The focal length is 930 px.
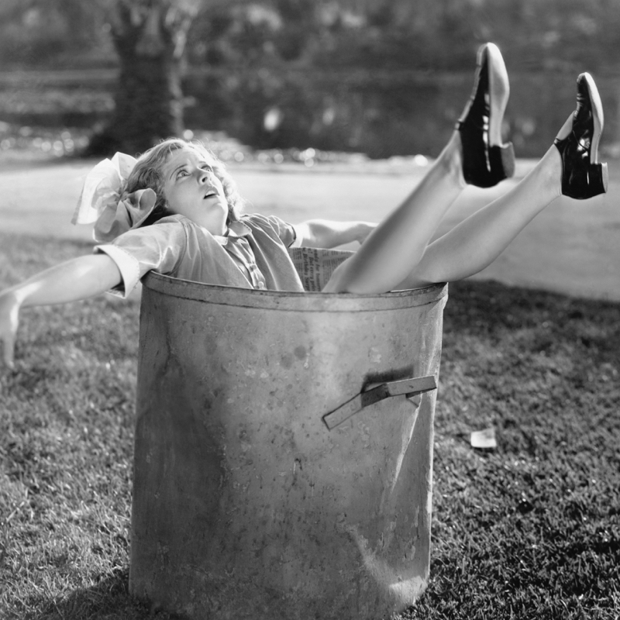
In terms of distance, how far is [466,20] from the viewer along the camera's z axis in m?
21.5

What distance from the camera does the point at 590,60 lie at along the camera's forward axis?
22.9 meters

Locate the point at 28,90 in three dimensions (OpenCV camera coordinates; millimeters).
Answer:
(-6057, -4724, 19938)

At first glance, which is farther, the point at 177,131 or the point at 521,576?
the point at 177,131

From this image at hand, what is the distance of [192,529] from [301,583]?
27cm

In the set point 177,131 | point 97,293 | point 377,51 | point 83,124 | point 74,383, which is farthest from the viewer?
point 377,51

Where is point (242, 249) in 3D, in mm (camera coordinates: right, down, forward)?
(-179, -160, 2441)

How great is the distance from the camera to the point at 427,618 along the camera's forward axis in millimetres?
2242

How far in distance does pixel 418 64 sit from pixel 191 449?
74.4ft

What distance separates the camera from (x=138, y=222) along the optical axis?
2.25 metres

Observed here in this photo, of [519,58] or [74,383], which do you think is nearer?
[74,383]

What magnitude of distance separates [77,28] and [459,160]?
637 inches

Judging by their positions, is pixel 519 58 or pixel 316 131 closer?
pixel 316 131

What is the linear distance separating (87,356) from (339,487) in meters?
2.31

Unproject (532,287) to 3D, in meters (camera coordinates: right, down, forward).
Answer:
(1.28, -0.13, 5.33)

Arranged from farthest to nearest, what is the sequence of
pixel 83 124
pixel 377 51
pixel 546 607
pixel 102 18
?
pixel 377 51
pixel 83 124
pixel 102 18
pixel 546 607

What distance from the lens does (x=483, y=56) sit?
1.92 meters

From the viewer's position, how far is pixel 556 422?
135 inches

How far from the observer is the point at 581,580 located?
242cm

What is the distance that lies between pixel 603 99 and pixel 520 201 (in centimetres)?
1451

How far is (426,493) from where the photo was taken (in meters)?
2.24

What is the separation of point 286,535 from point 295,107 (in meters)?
15.1

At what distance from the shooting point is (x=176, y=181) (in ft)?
7.70
